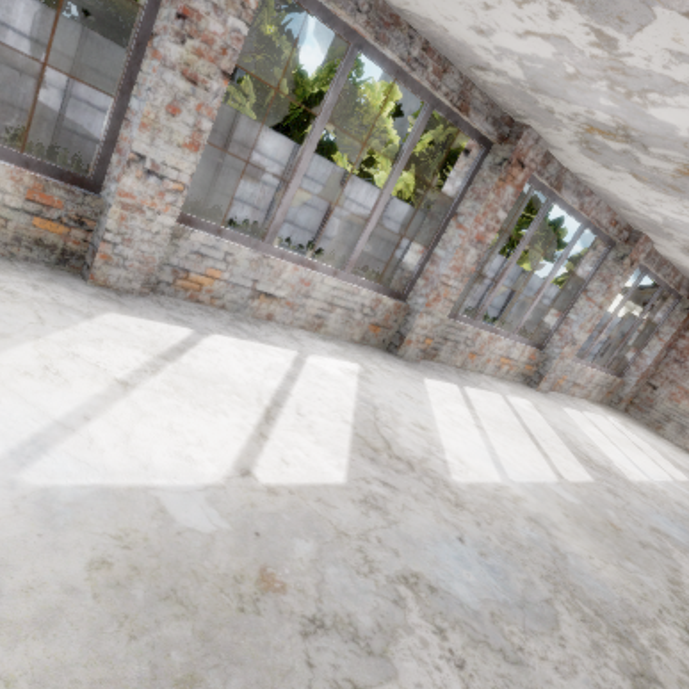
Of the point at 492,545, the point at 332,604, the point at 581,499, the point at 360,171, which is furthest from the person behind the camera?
the point at 360,171

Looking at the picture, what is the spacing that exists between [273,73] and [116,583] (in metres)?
24.0

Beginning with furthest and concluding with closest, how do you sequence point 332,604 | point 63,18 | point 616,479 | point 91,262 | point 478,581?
point 63,18 → point 616,479 → point 91,262 → point 478,581 → point 332,604

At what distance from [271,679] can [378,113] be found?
34.2 m

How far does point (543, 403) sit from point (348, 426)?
6826 millimetres

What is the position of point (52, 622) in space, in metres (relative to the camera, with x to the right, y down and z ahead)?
(-0.96, 0.91, 1.67)

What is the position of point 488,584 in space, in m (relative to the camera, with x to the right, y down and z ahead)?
(0.85, 1.45, 3.40)

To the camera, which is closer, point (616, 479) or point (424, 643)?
point (424, 643)

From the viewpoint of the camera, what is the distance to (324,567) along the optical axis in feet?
8.94

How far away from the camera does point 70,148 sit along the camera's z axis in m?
17.8

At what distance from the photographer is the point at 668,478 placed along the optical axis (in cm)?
961

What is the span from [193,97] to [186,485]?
10.9 feet

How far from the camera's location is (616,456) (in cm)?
919

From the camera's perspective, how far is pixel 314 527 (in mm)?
3007

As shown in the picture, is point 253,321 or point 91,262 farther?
point 253,321

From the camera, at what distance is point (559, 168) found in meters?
8.69

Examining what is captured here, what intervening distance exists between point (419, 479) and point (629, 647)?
5.41ft

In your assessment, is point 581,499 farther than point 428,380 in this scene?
No

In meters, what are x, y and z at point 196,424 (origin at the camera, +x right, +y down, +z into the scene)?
(-0.93, 0.51, 3.43)

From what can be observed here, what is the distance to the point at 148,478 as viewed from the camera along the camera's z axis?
2662 millimetres

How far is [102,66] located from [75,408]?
18.0 metres

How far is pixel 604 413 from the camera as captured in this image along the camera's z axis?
13.1 m

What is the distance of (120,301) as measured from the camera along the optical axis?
4.79 meters
